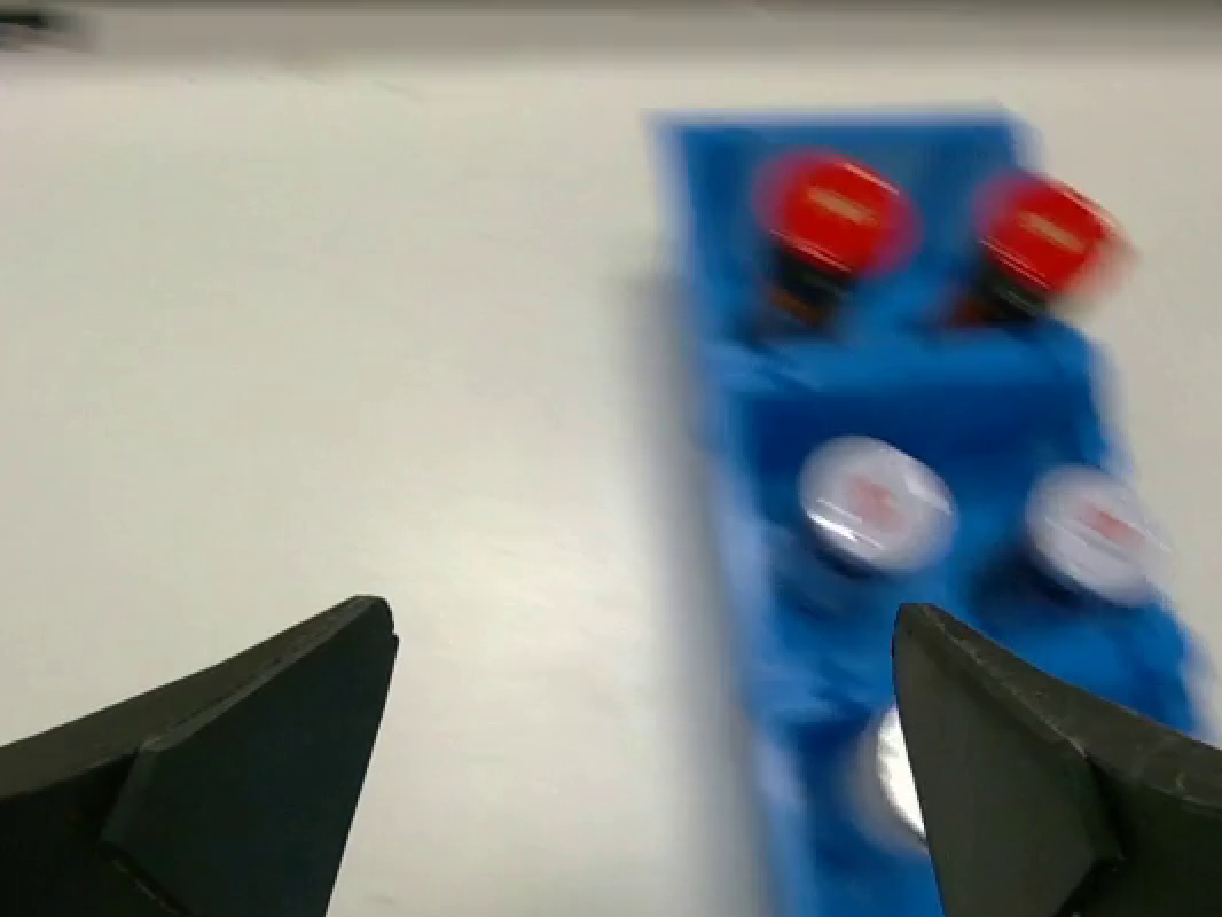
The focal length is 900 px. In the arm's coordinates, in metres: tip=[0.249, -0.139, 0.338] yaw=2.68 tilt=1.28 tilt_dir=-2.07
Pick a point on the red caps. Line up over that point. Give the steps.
Red caps: at (831, 207)
Spot straight below the gripper: (579, 802)
Gap right in the picture ≈ 0.103 m
Gap up in the picture ≈ 0.260 m
Picture right, in the arm's axes = (cos(yaw), sin(yaw)) = (cos(2.68), sin(2.68)) = (-0.895, 0.445)
Picture up, in the arm's axes = (-sin(yaw), cos(yaw)) = (-0.445, -0.895)
Move = gap right × picture right + gap up × picture up = 0.103 × (-0.895, 0.445) + 0.260 × (-0.445, -0.895) = (-0.208, -0.187) m
Goal = tip + move = (0.249, -0.139) + (-0.208, -0.187) = (0.041, -0.326) m
Distance to move = √((-0.208)² + (-0.187)²) = 0.280 m
Lined up before the move (within 0.02 m)? 0.280 ≥ 0.02, so no
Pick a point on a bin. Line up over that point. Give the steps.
Bin: at (723, 397)
Spot straight below the gripper: (579, 802)
Gap right in the picture ≈ 0.054 m
Gap up in the picture ≈ 0.169 m
Picture right, in the arm's axes = (cos(yaw), sin(yaw)) = (cos(2.68), sin(2.68)) = (-0.895, 0.445)
Picture up, in the arm's axes = (-sin(yaw), cos(yaw)) = (-0.445, -0.895)
Move = gap right × picture right + gap up × picture up = 0.054 × (-0.895, 0.445) + 0.169 × (-0.445, -0.895) = (-0.124, -0.127) m
Goal = tip + move = (0.249, -0.139) + (-0.124, -0.127) = (0.125, -0.266) m
Distance to move = √((-0.124)² + (-0.127)²) = 0.177 m
Lined up before the move (within 0.02 m)? 0.177 ≥ 0.02, so no
